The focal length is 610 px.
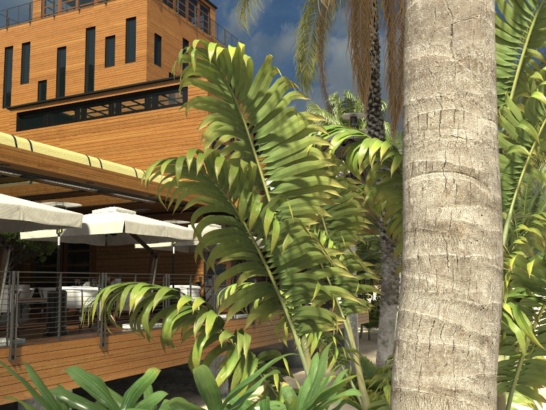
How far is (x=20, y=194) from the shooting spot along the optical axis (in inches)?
588

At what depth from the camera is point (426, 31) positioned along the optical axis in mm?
2510

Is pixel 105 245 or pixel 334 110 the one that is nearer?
pixel 105 245

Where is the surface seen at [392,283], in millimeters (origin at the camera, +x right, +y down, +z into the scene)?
(2401, 1583, 12173)

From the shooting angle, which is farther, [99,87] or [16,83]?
[16,83]

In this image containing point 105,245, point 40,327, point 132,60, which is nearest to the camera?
point 40,327

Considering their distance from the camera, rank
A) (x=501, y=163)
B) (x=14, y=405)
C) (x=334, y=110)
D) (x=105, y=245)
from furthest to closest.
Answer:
(x=334, y=110), (x=105, y=245), (x=14, y=405), (x=501, y=163)

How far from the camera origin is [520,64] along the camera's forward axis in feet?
14.0

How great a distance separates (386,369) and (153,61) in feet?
79.0

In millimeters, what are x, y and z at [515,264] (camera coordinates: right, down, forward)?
(2097, 516, 5241)

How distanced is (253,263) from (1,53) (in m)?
34.5

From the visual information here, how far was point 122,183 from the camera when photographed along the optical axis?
539 inches

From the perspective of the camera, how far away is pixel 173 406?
2191mm

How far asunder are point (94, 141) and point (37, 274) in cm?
480

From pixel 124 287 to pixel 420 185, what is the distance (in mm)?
2025

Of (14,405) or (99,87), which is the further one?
(99,87)

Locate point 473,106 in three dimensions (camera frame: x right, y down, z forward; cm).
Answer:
(80, -39, 241)

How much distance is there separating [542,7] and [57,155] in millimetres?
11185

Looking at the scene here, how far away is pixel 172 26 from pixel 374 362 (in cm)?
2077

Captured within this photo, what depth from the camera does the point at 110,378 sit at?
968 centimetres

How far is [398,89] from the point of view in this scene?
1206 centimetres

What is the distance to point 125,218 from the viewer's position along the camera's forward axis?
10.6 meters

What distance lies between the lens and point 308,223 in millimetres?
3958
